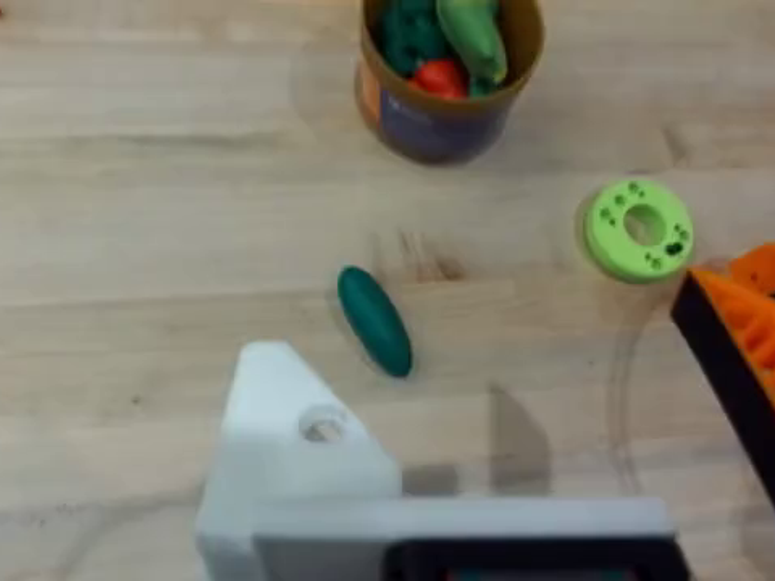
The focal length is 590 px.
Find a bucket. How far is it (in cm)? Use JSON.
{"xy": [448, 73], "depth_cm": 44.3}
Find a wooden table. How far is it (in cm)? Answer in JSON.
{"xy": [78, 242], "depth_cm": 46.4}
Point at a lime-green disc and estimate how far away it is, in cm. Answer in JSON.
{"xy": [640, 229], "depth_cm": 52.7}
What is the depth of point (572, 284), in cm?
50.7
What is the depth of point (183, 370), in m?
0.43
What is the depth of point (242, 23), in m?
0.58
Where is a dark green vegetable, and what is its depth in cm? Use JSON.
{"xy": [375, 323], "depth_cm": 42.3}
